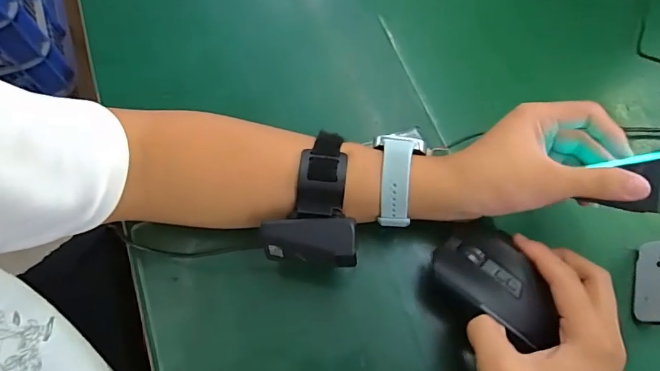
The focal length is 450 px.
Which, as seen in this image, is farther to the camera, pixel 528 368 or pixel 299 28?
pixel 299 28

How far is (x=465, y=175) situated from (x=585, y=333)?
0.12 m

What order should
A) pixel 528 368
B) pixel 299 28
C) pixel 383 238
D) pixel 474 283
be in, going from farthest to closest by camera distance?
pixel 299 28, pixel 383 238, pixel 474 283, pixel 528 368

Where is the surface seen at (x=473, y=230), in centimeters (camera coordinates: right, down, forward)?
(11.2, 3.5, 34.6)

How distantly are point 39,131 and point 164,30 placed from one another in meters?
0.26

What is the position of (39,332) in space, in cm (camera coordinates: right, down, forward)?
(-19.6, 9.9, 30.8)

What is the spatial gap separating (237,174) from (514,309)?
21.6 cm

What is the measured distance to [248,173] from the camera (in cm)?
32.5

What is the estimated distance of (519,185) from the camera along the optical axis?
309mm

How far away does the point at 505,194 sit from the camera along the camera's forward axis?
31.2cm

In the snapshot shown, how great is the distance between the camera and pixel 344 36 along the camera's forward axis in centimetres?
47.2

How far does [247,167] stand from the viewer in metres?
0.33

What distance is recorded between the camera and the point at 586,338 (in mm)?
274

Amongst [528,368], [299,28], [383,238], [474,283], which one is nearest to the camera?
[528,368]

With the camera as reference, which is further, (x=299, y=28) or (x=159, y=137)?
(x=299, y=28)

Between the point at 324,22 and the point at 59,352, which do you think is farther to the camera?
the point at 324,22

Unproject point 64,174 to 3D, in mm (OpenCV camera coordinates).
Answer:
(-161, -7, 275)

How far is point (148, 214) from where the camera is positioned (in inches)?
13.95

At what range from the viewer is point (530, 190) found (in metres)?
0.31

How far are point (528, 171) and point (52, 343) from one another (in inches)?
13.95

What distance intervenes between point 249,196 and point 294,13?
24.7 centimetres

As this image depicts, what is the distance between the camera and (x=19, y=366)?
292mm

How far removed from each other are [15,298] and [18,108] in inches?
4.64
